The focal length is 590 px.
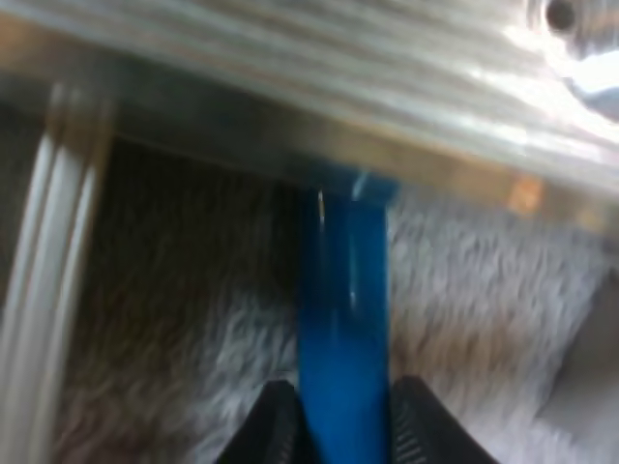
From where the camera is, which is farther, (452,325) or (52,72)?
(452,325)

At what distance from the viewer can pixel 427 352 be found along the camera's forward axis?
13.3 centimetres

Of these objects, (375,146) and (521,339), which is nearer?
(375,146)

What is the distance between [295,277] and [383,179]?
5.1 centimetres

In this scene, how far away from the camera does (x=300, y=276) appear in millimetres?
98

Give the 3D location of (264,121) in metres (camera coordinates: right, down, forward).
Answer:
(-0.006, -0.013, 0.064)

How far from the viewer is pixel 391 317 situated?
0.13 meters

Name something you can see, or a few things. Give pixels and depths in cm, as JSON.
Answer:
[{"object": "blue cylinder", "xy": [343, 319], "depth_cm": 9.3}]

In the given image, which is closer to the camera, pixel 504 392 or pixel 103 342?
pixel 103 342

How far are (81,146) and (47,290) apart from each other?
2.1 cm

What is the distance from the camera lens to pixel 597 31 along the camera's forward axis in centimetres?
7.8

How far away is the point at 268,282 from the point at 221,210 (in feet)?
0.06

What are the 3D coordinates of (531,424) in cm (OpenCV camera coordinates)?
(5.1, 4.4, 14.4)

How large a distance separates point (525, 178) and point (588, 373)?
0.273 feet

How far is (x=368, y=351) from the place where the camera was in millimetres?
93

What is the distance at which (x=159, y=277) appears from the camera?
0.365 feet

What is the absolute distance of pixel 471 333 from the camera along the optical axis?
0.14 metres

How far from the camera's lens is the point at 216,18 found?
0.188 ft
